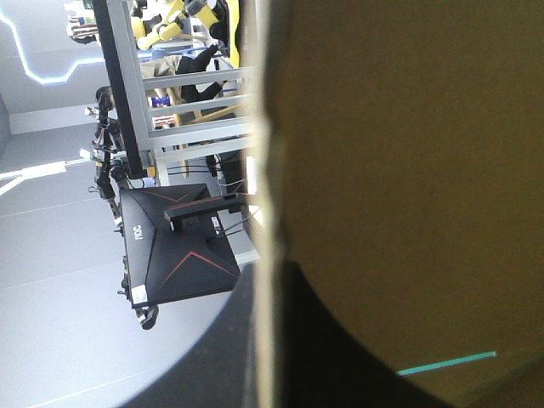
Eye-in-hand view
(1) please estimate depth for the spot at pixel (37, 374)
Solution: It's 206 cm away.
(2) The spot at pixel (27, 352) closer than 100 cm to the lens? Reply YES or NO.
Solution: NO.
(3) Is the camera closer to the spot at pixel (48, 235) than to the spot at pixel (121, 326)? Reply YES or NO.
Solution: NO.
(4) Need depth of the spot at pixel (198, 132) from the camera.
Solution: About 187 cm.
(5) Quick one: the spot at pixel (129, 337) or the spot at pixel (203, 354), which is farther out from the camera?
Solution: The spot at pixel (129, 337) sits farther back.
